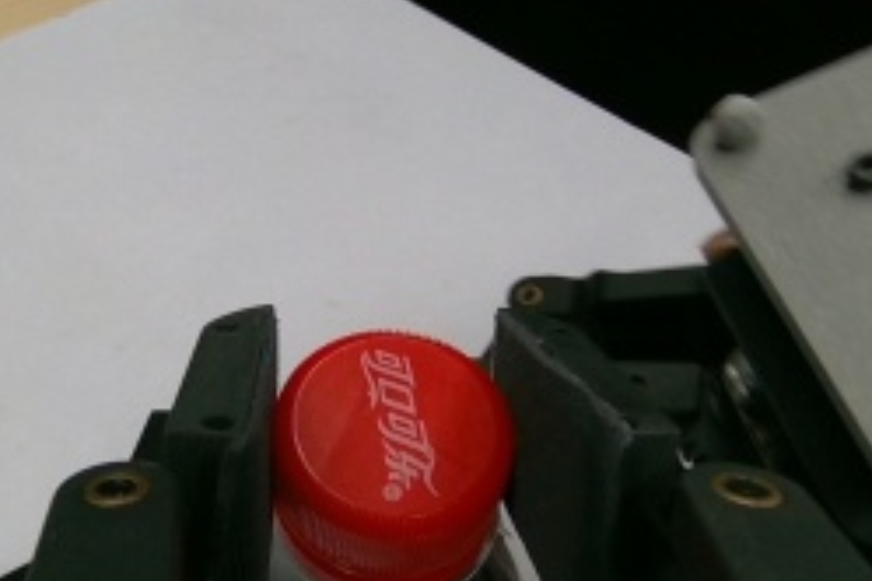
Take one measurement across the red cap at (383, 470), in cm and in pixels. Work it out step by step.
Real span: about 2.9 cm
Edges: (278, 470), (509, 470)
Span in the image = 509 - 278 = 231 px
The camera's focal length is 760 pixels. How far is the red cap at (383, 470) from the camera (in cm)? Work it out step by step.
Distance = focal length * real span / span in the image = 760 * 2.9 / 231 = 9.5 cm
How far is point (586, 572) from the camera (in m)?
0.084
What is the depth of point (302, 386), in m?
0.100
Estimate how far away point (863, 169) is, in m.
0.097
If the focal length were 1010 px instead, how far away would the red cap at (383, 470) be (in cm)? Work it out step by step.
Distance = focal length * real span / span in the image = 1010 * 2.9 / 231 = 12.7 cm
